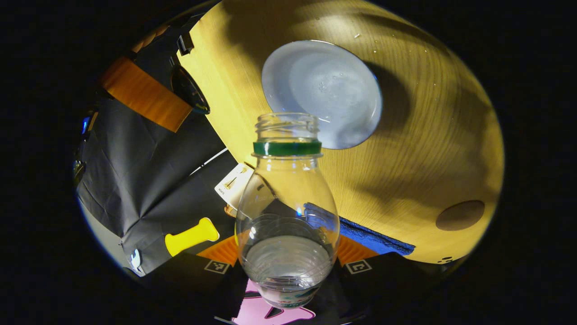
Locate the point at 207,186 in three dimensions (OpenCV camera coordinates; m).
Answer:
(-0.479, 0.136, 0.721)

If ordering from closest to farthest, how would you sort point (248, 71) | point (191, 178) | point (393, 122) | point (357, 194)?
point (393, 122) < point (248, 71) < point (357, 194) < point (191, 178)

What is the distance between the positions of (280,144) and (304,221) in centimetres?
4.9

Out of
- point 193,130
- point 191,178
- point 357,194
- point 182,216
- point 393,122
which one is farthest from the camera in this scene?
point 191,178

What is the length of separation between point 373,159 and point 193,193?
88.1 centimetres

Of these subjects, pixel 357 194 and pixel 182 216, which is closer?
pixel 357 194

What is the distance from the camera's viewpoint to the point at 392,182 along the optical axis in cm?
16.2

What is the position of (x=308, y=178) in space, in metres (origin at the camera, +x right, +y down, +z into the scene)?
(0.009, 0.008, 0.081)

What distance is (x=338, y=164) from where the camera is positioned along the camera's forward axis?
0.713 feet

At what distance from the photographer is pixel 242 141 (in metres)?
0.424

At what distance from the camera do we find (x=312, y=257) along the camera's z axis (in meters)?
0.066

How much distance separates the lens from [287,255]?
0.066 m

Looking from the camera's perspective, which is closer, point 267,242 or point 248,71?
point 267,242

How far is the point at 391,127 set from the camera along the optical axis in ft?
0.369

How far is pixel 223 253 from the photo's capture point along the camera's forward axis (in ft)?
0.258

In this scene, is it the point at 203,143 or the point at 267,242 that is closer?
the point at 267,242

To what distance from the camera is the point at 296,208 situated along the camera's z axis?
74 millimetres

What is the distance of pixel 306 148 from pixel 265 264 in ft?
0.261

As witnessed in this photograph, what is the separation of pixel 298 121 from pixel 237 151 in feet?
1.729

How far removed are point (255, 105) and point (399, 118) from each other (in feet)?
0.743

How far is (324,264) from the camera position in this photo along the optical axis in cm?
6.6

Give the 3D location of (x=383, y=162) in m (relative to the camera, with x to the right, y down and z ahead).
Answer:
(0.113, -0.004, 0.155)

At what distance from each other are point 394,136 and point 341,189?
0.171 metres
